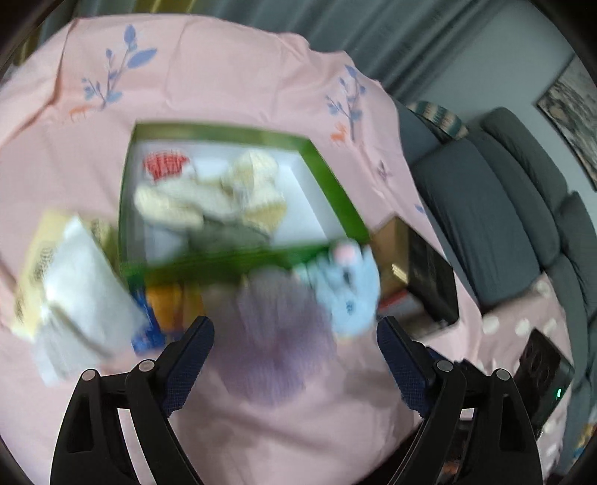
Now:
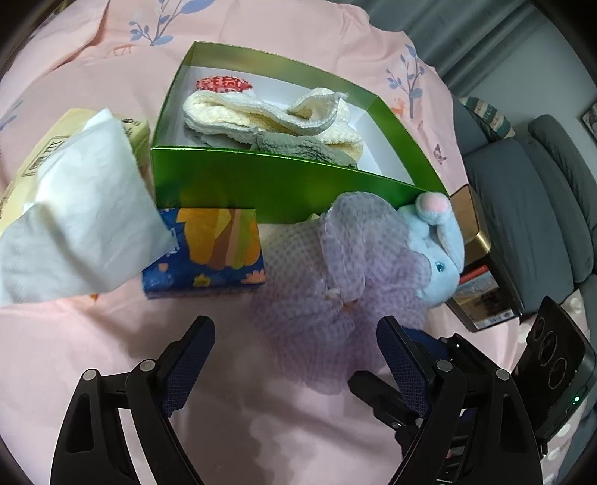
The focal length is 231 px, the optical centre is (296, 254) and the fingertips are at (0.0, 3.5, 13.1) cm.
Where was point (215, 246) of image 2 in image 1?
[175, 319]
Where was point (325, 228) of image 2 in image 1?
[239, 306]
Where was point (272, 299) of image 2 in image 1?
[217, 348]
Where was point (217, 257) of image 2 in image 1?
[177, 326]
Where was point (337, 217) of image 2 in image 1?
[251, 300]
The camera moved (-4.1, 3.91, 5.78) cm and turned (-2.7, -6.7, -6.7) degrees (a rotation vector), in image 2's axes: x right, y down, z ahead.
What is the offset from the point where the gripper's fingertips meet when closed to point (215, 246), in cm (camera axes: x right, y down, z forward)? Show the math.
In image 1: (175, 319)
Lens distortion: too large to triangulate
Depth ≈ 12.5 cm
Right of the camera ≈ -4.6 cm
Down from the camera ≈ -0.5 cm
From the fingertips = (right, down, depth) - fingertips = (-4.6, -0.5, 12.5) - (0.0, 3.5, 13.1) = (-4.6, -4.0, -0.6) cm
Would the fingertips close on that exact spot? no
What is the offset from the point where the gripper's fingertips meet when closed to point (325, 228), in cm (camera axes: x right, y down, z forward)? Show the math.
In image 1: (239, 306)
Lens distortion: small
Corrected for the turn = (239, 306) rotated by (2.7, 6.7, 6.7) degrees = (262, 288)
Disparity in x = 262 - 325 = -63 px
Pixels from centre = 262 - 296 = -34 px
Depth = (focal length * move right - pixels from centre * move ahead) / disparity = (231 * (-4.1) - (-34) * 5.78) / (-63) = (-947.1 - (-196.52)) / (-63) = -750.58 / (-63) = 11.9 cm
Right of the camera = (x - centre x) * depth / focal length = (325 - 296) * 11.9 / 231 = 1.5 cm
Down from the camera = (y - centre y) * depth / focal length = (228 - 254) * 11.9 / 231 = -1.3 cm
From the fingertips = (right, down, depth) - fingertips = (1.5, -1.3, 11.9) - (0.0, 3.5, 13.1) = (1.5, -4.8, -1.2) cm
Would the fingertips close on that exact spot? no
